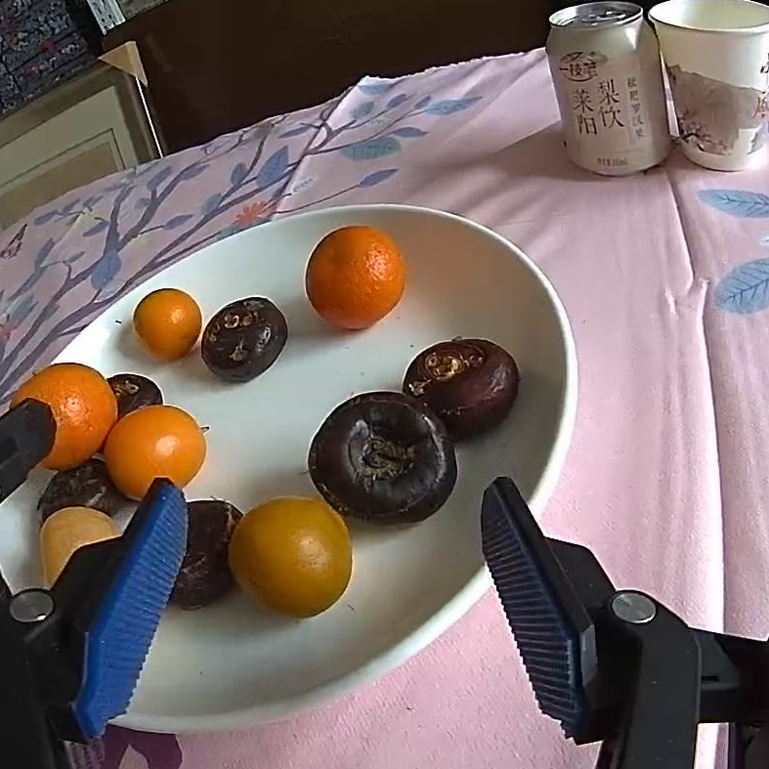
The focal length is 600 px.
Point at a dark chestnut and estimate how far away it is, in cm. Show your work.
Pixel: (382, 457)
Edge pixels: (308, 458), (455, 458)
Span in the image = 455 − 308 = 147 px
Physical span ≈ 4.5 cm
Distance from the camera = focal length × physical span ÷ span in the image = 600 × 4.5 ÷ 147 = 18.4 cm
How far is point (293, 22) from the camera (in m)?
1.011
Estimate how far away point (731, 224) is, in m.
0.237
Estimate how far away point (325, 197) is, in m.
0.396
